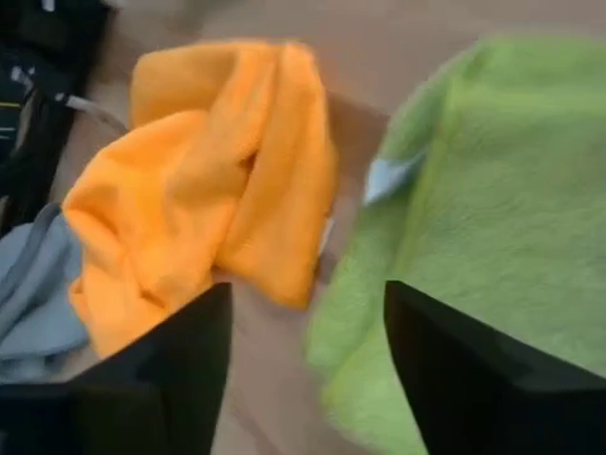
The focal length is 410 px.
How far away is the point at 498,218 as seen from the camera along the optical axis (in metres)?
0.167

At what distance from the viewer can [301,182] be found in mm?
210

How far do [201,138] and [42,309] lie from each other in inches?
10.66

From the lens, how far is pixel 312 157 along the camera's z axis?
8.13 inches

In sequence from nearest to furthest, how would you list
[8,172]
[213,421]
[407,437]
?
[213,421] < [407,437] < [8,172]

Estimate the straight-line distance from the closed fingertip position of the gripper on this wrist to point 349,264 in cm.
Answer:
9.7

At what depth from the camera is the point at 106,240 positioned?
28.0 cm

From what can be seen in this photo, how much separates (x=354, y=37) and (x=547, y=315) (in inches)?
6.26

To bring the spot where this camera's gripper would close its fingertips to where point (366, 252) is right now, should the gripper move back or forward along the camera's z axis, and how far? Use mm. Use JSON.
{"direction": "forward", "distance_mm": 90}

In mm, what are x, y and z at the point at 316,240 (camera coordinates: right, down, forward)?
(6, 7, 213)

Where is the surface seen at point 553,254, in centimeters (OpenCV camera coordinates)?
(9.1, 1.0, 15.4)

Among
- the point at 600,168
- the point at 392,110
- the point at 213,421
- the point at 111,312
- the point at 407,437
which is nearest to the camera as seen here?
the point at 213,421

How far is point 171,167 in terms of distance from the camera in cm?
26.4

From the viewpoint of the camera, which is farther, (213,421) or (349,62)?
(349,62)

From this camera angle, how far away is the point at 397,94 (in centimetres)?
20.0

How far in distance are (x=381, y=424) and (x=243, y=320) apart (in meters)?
0.099

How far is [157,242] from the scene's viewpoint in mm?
266

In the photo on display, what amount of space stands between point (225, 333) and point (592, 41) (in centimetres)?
16.5

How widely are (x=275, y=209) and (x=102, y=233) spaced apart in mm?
142

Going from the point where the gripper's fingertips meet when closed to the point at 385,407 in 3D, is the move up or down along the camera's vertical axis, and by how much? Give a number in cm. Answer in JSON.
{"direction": "down", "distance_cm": 6.0}

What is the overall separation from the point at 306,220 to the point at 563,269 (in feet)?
0.362

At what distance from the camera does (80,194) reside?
27.7 cm

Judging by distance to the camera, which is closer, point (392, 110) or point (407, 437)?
point (407, 437)

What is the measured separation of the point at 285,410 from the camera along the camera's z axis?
0.218 metres

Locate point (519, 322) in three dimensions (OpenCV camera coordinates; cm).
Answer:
(8.1, 3.6, 15.8)

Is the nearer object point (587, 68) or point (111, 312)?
point (587, 68)

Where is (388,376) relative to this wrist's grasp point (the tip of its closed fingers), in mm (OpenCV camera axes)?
(35, 47, 75)
